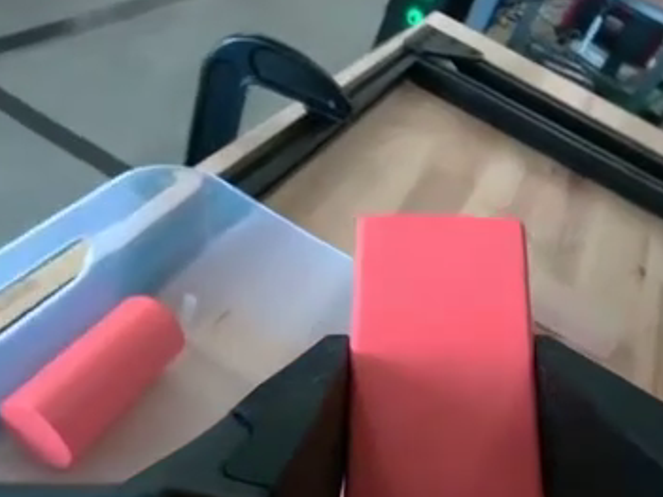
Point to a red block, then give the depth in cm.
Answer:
(439,369), 9.5 cm

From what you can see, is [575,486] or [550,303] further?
[550,303]

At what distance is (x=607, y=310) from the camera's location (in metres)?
0.367

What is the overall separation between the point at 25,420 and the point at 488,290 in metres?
0.170

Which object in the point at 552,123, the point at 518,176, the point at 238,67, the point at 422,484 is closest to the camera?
the point at 422,484

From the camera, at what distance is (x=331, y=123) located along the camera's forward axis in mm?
406

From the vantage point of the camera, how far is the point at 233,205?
240 mm

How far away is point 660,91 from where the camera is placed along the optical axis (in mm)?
2585

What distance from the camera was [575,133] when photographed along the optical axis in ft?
1.722

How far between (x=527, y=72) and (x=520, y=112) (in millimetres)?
138

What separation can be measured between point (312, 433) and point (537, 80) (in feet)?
1.982

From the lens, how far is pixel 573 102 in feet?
1.930

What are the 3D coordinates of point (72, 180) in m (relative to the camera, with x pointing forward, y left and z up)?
(1.604, 0.645, 0.170)

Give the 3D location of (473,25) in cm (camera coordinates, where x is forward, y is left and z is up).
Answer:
(151.5, -35.7, 55.8)

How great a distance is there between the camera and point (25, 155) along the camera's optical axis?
1.628 meters

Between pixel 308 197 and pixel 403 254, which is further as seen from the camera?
pixel 308 197

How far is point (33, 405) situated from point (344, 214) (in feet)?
0.670

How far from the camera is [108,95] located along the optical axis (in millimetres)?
1903
